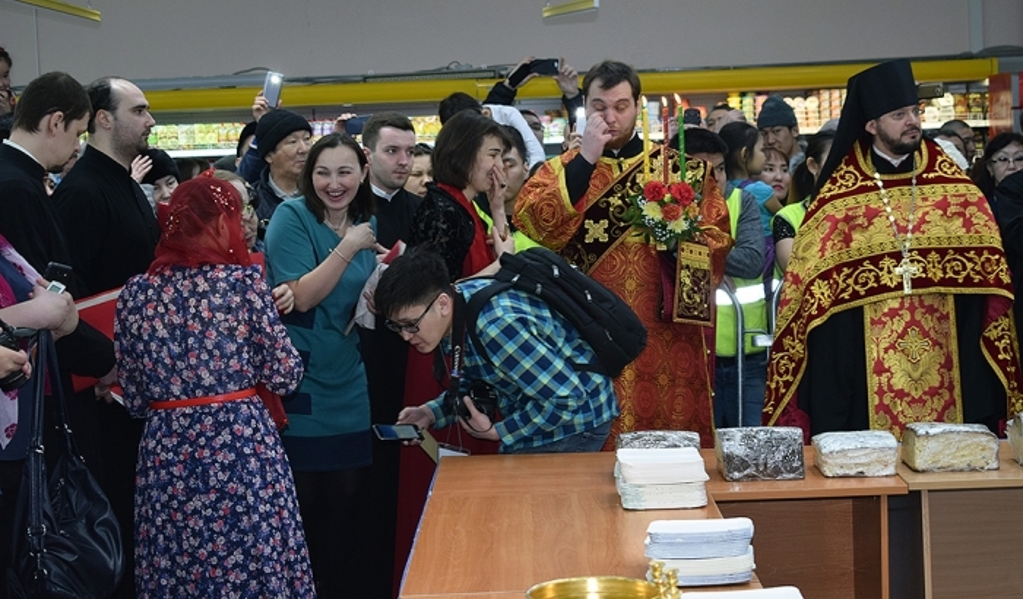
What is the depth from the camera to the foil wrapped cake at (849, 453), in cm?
333.2
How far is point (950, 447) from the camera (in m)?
3.344
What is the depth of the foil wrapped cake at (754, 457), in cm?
333.2
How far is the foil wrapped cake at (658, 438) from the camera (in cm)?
347.8
